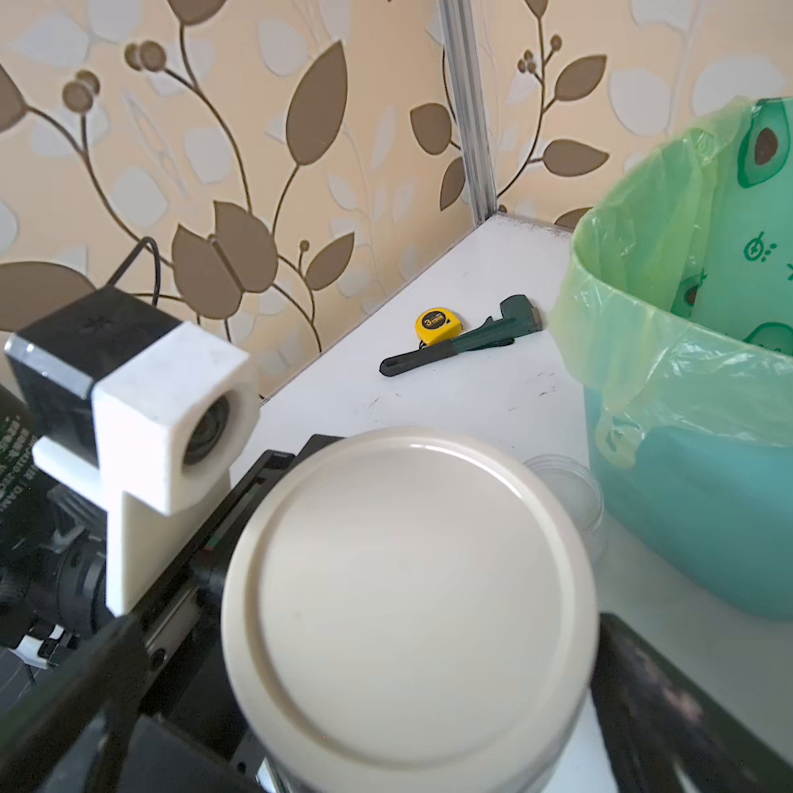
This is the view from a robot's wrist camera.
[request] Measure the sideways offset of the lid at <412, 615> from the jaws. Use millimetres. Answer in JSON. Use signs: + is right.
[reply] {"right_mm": 11}
